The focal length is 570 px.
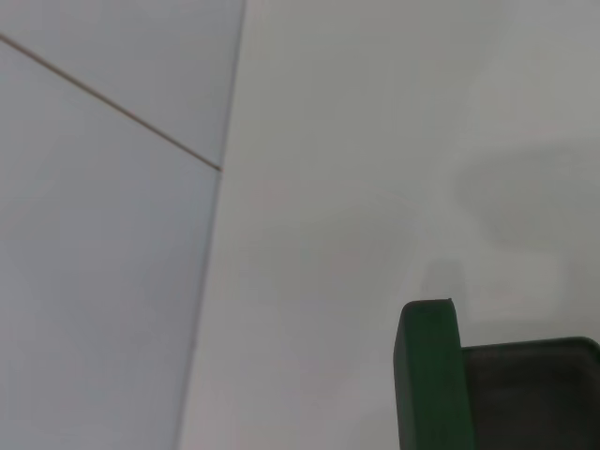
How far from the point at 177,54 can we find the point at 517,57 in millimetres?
236

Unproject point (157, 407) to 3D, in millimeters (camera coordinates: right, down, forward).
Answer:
(-84, 112, 358)

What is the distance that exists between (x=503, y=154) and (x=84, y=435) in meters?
0.272

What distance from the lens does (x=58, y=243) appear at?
12.69 inches

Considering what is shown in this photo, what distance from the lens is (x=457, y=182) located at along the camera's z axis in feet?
1.039

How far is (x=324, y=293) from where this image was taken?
0.347 m

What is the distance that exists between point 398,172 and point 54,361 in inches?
8.73

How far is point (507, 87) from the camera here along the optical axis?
0.320 meters

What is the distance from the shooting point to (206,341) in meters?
0.392

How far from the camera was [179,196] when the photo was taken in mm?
401

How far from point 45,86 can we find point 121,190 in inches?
2.90

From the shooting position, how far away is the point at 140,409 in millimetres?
347

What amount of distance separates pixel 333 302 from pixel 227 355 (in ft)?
0.283

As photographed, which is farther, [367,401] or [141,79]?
[141,79]

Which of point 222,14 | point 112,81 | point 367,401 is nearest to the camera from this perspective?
point 367,401

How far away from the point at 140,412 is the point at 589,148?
0.941 feet

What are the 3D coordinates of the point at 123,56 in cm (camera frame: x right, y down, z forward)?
(-11.3, -11.4, 38.3)

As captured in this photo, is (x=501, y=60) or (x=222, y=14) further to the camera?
(x=222, y=14)

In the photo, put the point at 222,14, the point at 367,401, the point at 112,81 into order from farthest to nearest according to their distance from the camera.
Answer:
the point at 222,14
the point at 112,81
the point at 367,401

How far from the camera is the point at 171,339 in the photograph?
374 millimetres

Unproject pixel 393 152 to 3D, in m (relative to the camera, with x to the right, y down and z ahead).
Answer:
(0.062, -0.047, 0.354)

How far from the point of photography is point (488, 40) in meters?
0.340

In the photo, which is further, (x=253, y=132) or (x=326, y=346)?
(x=253, y=132)
